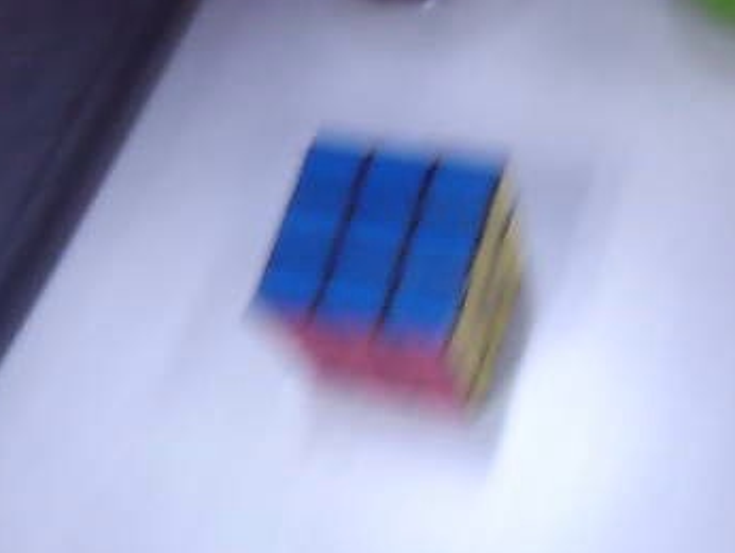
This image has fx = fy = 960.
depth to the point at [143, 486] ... 0.309 m
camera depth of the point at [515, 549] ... 0.272 m
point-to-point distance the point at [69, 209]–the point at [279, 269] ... 0.131 m
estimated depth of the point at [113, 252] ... 0.353 m
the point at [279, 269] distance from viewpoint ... 0.264 m
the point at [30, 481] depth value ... 0.319 m
